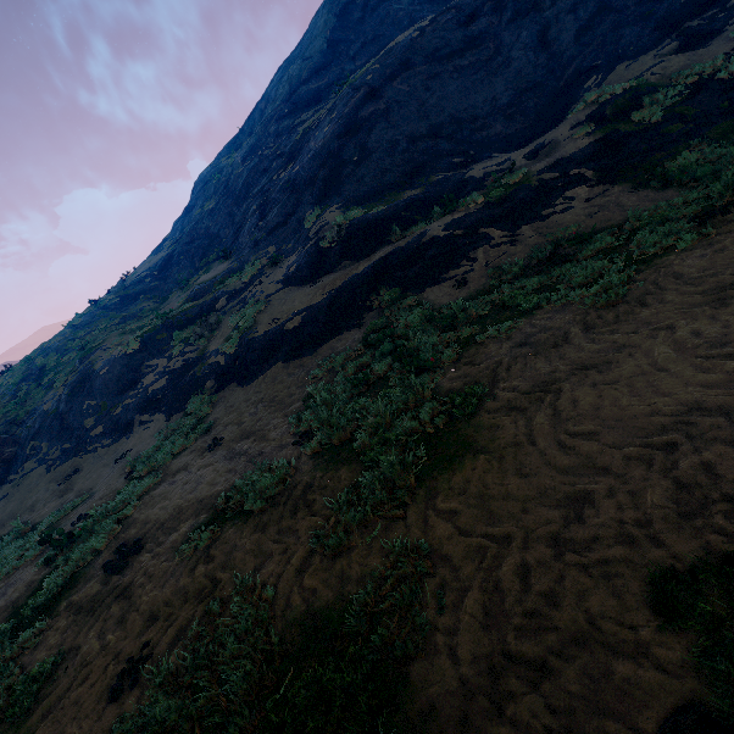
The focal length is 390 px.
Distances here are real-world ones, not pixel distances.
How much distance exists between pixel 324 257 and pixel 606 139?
9.36 meters

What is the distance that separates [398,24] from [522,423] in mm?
33922

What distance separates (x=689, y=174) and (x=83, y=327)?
31.5 metres

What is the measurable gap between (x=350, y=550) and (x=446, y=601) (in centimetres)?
119

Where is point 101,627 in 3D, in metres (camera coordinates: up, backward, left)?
(-3.07, -4.61, 3.12)

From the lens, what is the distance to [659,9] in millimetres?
14784

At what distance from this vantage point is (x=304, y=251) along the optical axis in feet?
50.6

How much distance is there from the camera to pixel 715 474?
2476mm

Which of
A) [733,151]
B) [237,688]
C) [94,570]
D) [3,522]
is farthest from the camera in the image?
[3,522]

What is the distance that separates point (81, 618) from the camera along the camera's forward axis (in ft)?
16.6

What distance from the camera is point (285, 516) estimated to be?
472 centimetres

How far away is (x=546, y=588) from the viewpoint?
2.36 metres

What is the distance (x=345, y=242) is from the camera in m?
14.1

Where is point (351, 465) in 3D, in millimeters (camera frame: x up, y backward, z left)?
(-1266, -5005, 194)

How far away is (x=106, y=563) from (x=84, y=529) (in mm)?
3014

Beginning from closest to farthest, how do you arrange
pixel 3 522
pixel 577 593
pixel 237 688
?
pixel 577 593
pixel 237 688
pixel 3 522

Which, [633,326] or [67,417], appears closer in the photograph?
[633,326]

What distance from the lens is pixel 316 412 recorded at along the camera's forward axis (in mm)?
7217

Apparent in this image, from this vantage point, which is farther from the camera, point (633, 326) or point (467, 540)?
point (633, 326)

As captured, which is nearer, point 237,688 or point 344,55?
point 237,688

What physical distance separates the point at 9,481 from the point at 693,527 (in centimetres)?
2164

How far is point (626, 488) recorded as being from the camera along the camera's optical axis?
2717 mm

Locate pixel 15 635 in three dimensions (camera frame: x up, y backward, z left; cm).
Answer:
(-379, -555, 496)
